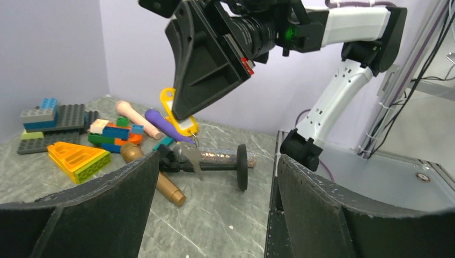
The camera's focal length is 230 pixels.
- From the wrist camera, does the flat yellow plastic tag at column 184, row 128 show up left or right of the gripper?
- left
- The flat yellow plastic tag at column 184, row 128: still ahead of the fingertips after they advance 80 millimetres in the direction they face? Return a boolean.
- false
